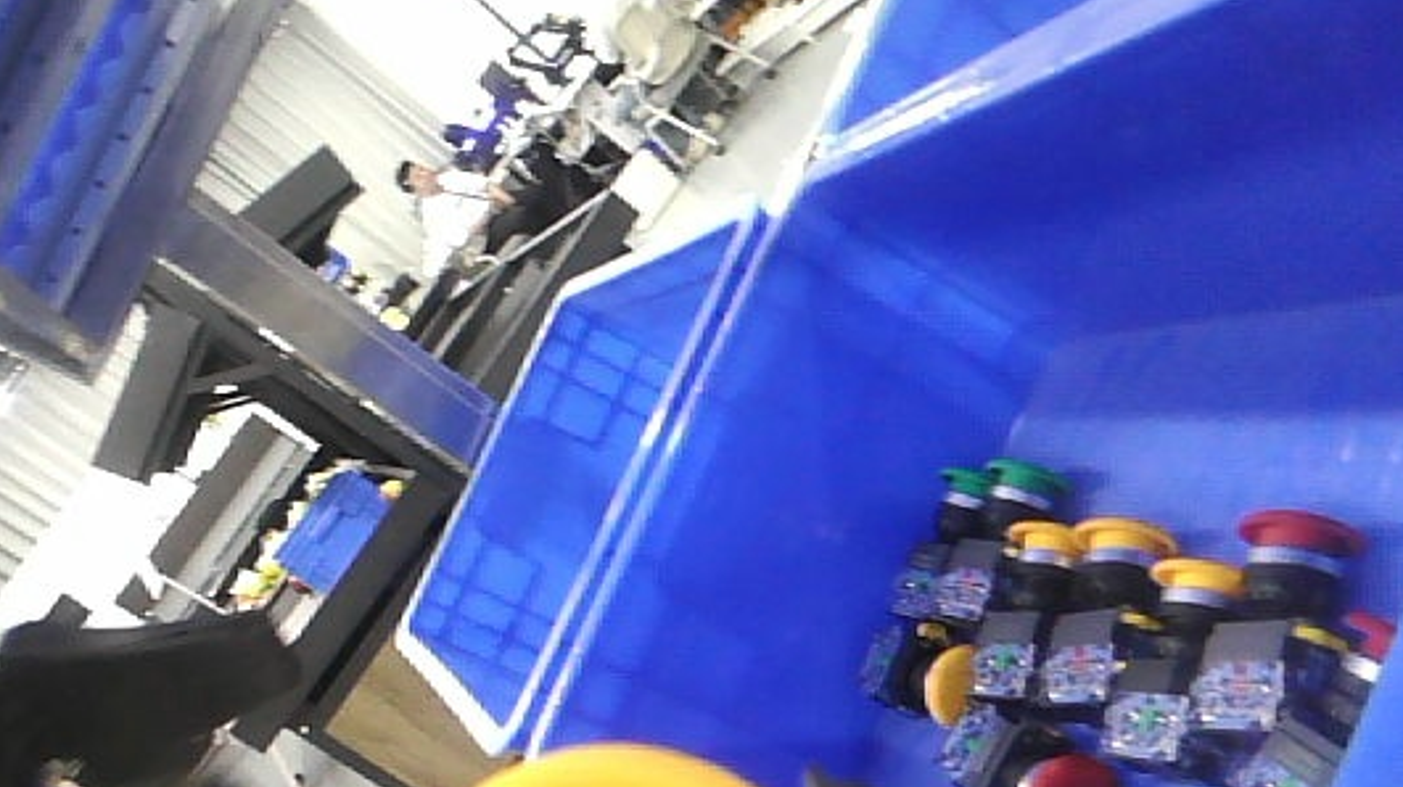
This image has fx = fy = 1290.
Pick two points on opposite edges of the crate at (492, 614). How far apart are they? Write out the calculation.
True size ≈ 33.5 cm
Edge pixels: (452, 707), (662, 254)
Size in the image = √((662 - 452)² + (707 - 254)²) = 499 px
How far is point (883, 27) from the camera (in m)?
0.636
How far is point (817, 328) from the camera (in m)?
0.633
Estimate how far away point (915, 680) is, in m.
0.606
